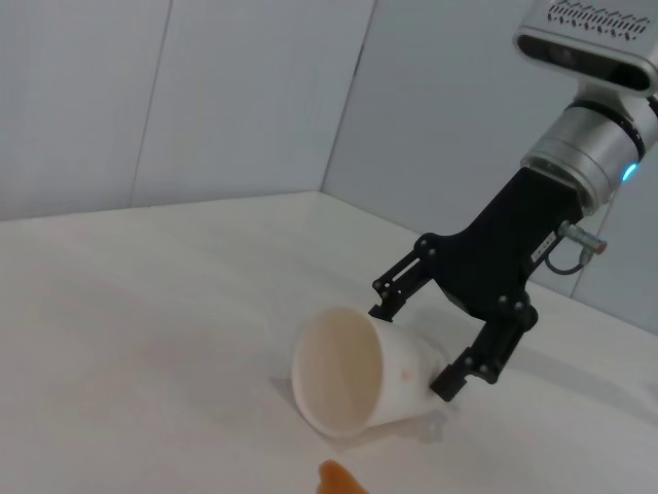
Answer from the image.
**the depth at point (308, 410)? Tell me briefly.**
The camera sees point (308, 410) at a depth of 36.6cm.

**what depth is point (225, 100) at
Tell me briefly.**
In this image, the depth of point (225, 100) is roughly 69.1cm.

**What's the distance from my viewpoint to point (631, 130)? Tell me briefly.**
The depth of point (631, 130) is 36.5cm.

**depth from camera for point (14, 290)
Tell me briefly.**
From the lens, point (14, 290) is about 39.7cm away.

